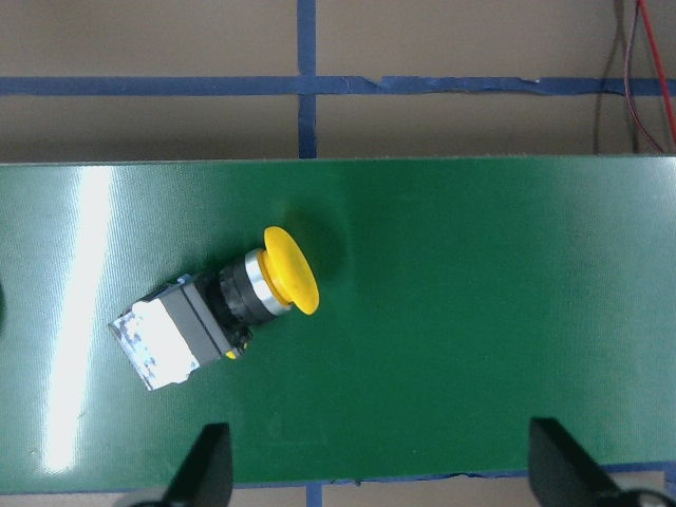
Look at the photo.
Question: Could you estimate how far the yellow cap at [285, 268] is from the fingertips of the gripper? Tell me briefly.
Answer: approx 6.9 centimetres

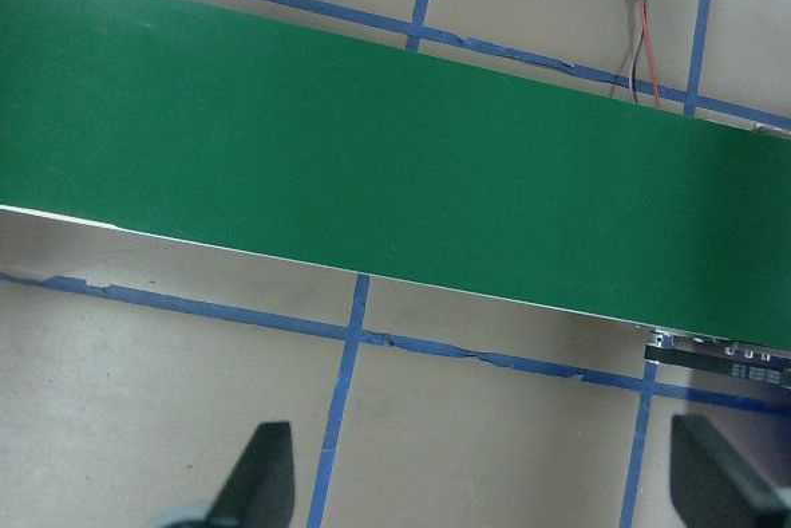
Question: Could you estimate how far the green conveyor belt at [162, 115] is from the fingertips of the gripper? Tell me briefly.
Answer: approx 31.0 centimetres

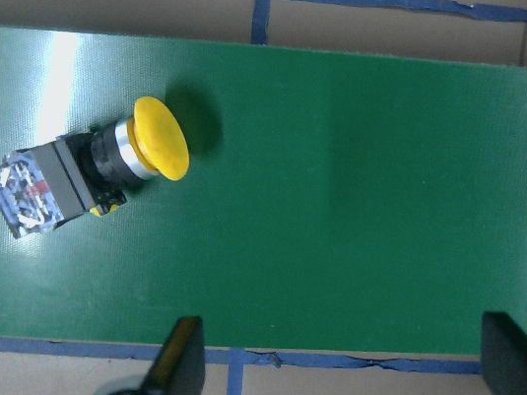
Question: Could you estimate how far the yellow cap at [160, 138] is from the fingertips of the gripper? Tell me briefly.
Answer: approx 10.7 centimetres

